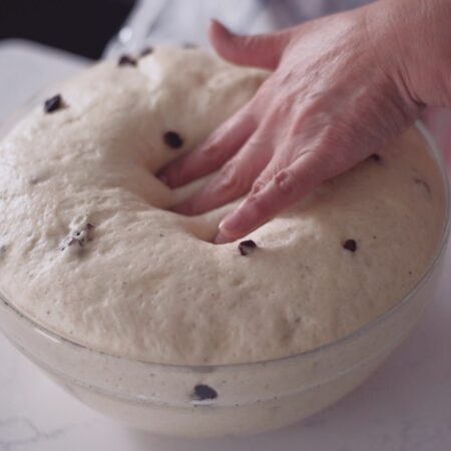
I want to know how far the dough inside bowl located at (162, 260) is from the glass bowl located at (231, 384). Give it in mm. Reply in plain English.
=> 82 mm or so.
